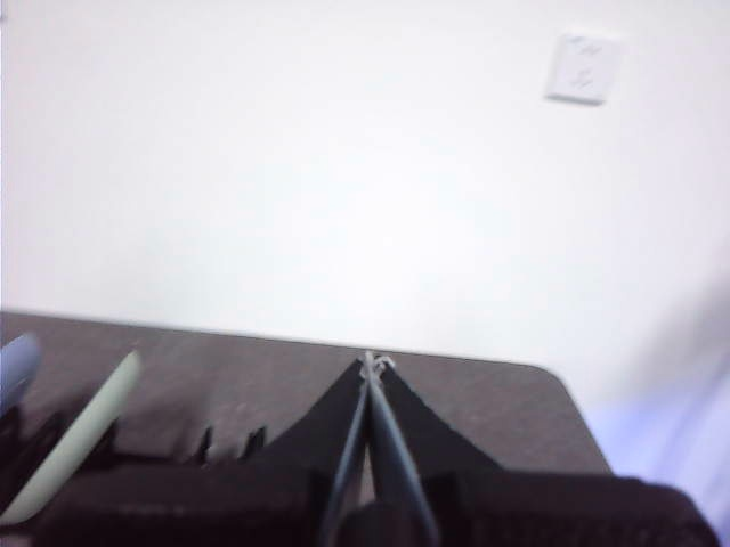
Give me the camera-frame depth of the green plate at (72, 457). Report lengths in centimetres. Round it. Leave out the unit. 47
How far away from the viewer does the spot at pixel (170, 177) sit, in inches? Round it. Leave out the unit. 32
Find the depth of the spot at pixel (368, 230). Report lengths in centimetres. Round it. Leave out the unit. 86
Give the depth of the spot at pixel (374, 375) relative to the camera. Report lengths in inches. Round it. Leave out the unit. 5
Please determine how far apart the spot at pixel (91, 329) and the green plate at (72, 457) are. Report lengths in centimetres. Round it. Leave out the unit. 46
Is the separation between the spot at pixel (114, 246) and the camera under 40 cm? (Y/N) N
